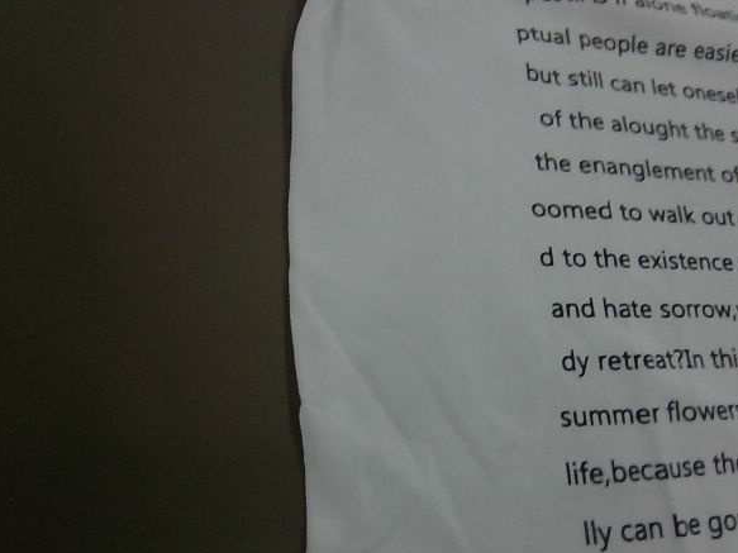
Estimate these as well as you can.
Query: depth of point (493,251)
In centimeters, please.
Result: 25 centimeters
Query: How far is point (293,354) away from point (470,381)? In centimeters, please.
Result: 7 centimeters
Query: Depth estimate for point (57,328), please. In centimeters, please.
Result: 20 centimeters
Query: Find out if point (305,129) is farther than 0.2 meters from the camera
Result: yes
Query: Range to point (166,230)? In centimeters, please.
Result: 21 centimeters
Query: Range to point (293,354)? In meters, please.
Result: 0.21 meters
